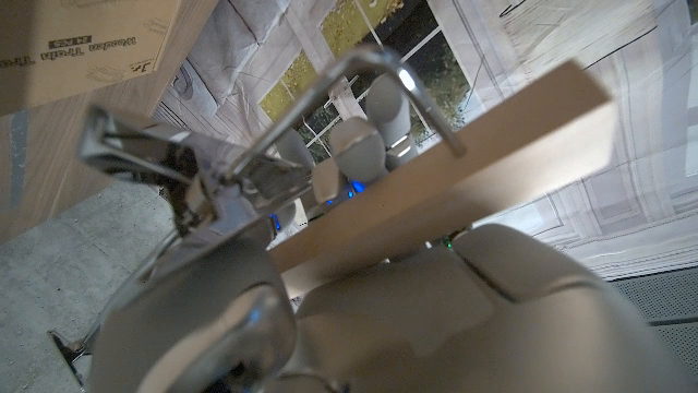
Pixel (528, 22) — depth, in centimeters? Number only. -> 28.6
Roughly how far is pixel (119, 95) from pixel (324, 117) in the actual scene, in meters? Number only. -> 0.375
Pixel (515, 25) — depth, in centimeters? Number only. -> 29.1
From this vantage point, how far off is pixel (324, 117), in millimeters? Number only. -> 458
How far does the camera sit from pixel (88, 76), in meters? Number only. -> 0.251
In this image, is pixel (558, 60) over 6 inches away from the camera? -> Yep
